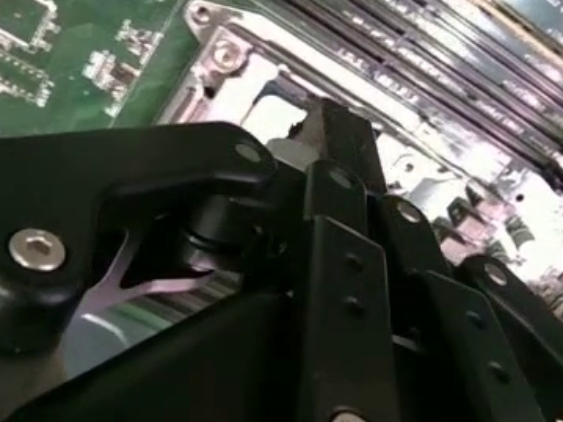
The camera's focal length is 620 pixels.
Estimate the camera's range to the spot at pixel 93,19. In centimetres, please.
18.5
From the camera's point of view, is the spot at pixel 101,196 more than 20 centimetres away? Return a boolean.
false
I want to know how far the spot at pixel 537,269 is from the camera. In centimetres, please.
23.8
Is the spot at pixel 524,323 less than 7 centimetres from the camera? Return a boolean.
false
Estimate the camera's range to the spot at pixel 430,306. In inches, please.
3.8
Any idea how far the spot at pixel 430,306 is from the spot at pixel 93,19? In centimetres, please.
13.9
